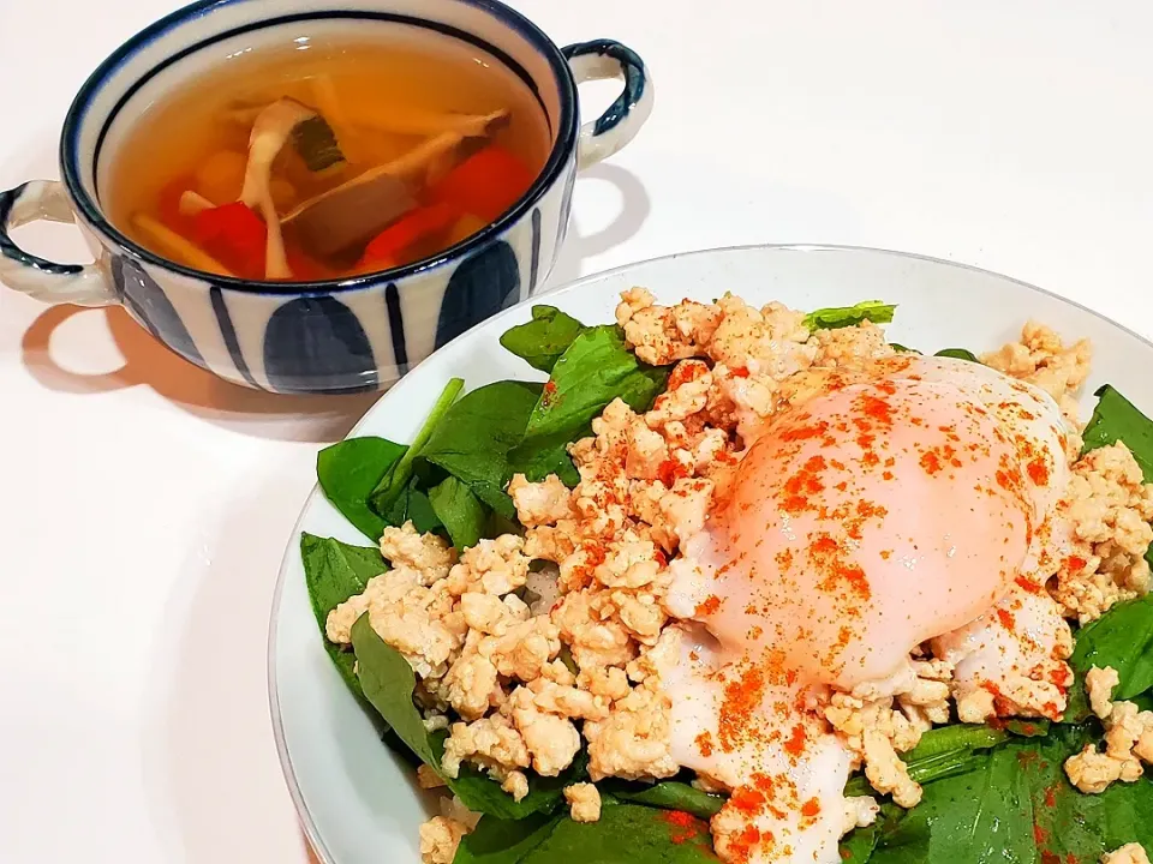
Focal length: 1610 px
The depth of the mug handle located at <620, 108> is 37.6 centimetres.
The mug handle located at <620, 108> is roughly 1.8 centimetres across.
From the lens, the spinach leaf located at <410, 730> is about 29.2 centimetres away.
